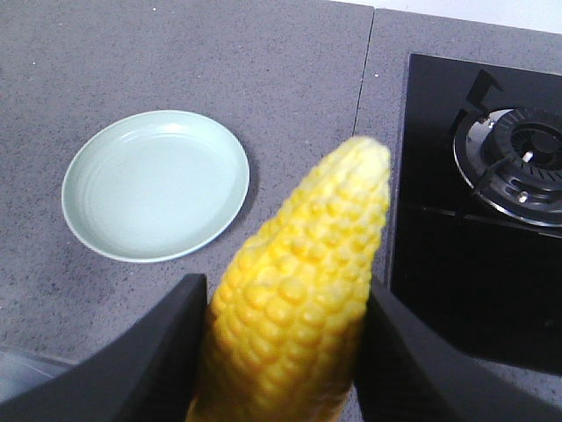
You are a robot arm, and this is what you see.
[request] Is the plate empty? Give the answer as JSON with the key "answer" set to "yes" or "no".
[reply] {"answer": "yes"}
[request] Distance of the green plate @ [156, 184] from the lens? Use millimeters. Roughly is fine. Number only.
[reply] 488
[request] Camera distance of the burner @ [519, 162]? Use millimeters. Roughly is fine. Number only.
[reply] 479
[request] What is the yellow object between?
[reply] The dark gripper fingers
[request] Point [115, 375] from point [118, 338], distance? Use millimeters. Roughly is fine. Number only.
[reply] 18
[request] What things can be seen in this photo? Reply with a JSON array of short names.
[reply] ["plate", "corn cob", "stove", "gripper fingers", "speckled countertop"]
